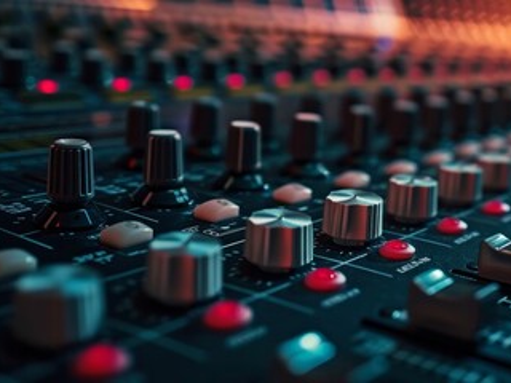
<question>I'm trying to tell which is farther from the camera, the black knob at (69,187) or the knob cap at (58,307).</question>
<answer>black knob</answer>
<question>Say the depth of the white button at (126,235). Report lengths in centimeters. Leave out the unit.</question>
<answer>25.2</answer>
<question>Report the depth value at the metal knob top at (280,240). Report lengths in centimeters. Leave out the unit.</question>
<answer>24.7</answer>
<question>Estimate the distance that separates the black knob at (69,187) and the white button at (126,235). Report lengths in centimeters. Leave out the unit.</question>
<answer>1.7</answer>
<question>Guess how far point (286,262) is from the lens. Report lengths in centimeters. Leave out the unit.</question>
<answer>24.8</answer>
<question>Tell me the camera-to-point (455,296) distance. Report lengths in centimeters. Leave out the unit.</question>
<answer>22.9</answer>
